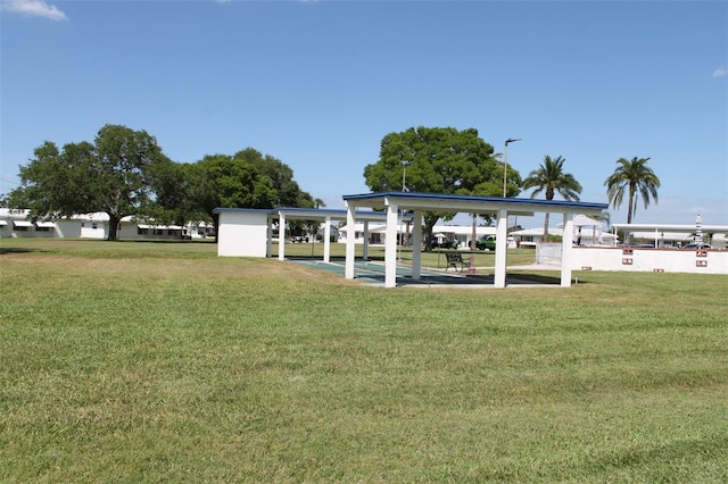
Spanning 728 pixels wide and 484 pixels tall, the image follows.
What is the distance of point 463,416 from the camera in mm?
5586

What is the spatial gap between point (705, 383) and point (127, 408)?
20.6 ft

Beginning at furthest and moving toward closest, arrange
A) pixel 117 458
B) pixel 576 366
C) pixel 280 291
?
pixel 280 291 → pixel 576 366 → pixel 117 458

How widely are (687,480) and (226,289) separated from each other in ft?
39.7

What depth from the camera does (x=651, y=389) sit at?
678 centimetres

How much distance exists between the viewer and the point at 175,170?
6278 centimetres

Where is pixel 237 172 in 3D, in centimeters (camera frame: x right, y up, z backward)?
(-1507, 831, -7300)

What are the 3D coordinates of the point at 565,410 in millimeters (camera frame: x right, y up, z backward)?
(1925, -1611, -5859)

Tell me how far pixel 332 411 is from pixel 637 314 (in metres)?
8.96

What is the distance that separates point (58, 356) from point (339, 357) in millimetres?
3346

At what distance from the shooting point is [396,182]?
2094 inches

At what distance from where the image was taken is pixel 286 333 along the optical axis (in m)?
9.22

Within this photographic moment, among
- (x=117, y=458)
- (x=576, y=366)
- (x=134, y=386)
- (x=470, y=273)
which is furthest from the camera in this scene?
(x=470, y=273)

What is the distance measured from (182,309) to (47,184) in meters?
53.7

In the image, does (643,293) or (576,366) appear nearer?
(576,366)

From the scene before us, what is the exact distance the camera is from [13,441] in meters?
4.63

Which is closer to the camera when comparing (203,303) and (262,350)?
(262,350)

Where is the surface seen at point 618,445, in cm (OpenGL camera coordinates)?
(202, -162, -488)

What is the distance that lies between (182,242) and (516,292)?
57282mm

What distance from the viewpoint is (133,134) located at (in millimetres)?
61875

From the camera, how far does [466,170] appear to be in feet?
173

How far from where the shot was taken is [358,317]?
10.9 m

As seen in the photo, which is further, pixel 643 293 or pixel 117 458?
pixel 643 293
